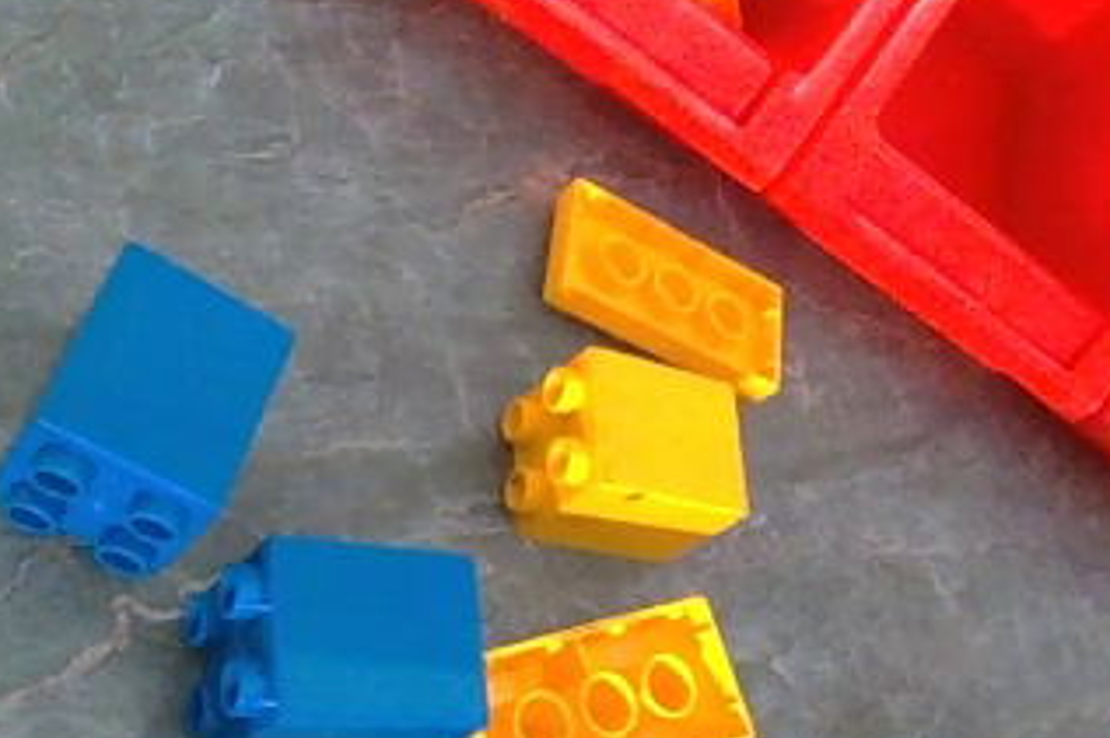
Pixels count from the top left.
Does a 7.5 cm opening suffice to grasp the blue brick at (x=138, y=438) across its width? Yes
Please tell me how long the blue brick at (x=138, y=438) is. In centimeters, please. 4.8 cm
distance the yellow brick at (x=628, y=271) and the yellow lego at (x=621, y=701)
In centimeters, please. 11.2 cm
